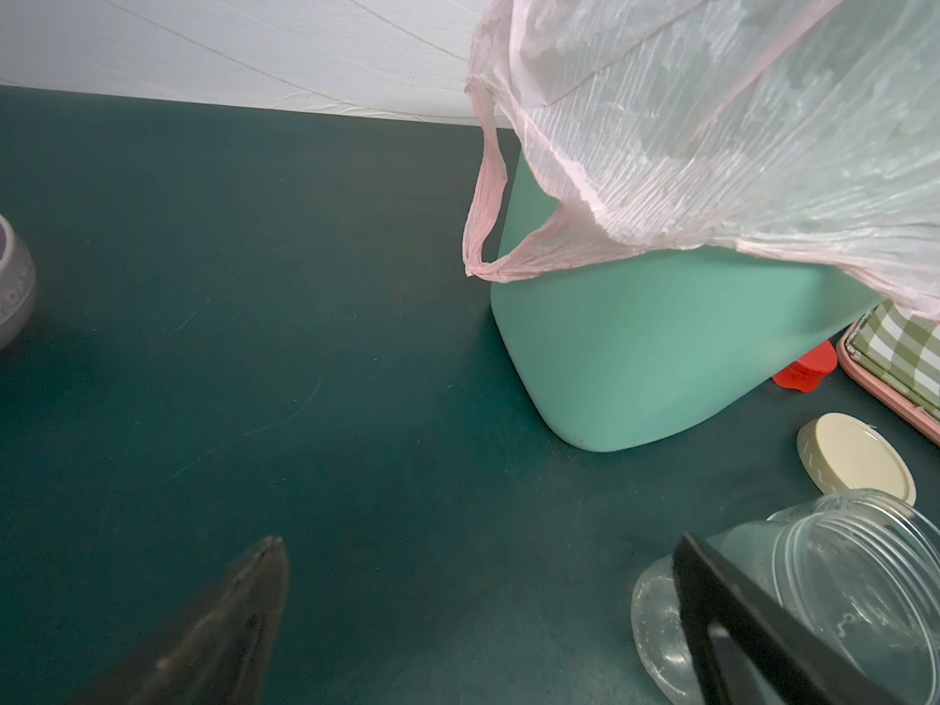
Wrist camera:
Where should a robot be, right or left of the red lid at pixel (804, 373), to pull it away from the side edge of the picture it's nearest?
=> left
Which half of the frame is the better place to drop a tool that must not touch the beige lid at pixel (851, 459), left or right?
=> left
